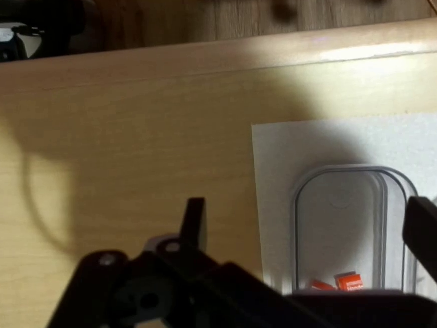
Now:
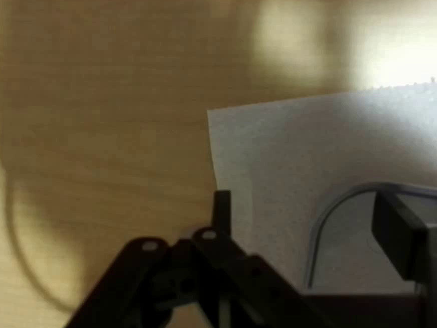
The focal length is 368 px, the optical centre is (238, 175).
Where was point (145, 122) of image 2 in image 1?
[164, 184]
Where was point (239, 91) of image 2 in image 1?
[225, 156]
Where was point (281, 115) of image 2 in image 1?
[256, 168]
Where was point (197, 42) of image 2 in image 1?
[191, 127]
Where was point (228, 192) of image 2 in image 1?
on the gripper
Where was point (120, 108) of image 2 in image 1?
[145, 177]
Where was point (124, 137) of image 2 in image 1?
[151, 197]
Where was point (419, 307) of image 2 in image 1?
on the gripper
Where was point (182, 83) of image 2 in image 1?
[186, 155]
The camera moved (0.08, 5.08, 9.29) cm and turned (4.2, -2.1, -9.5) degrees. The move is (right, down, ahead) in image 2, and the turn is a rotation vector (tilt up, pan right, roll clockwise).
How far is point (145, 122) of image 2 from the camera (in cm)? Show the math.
Match in image 1: (164, 184)
Lens distortion: small
Corrected for the turn = (164, 184) rotated by (-4.2, 2.1, 9.5) degrees = (175, 200)
Parallax in y = 200 − 122 = 78 px
Pixels from centre = 200 − 175 = 25 px
Depth = (focal length × move down − pixels from centre × move ahead) ÷ parallax = (368 × 5.08 − 25 × 9.29) ÷ 78 = (1869.44 − 232.25) ÷ 78 = 1637.19 ÷ 78 = 21.0 cm
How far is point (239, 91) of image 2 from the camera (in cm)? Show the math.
Match in image 1: (225, 156)
Lens distortion: small
Corrected for the turn = (225, 156) rotated by (-4.2, 2.1, 9.5) degrees = (240, 182)
Parallax in y = 182 − 91 = 91 px
Pixels from centre = 182 − 175 = 7 px
Depth = (focal length × move down − pixels from centre × move ahead) ÷ parallax = (368 × 5.08 − 7 × 9.29) ÷ 91 = (1869.44 − 65.03) ÷ 91 = 1804.41 ÷ 91 = 19.8 cm
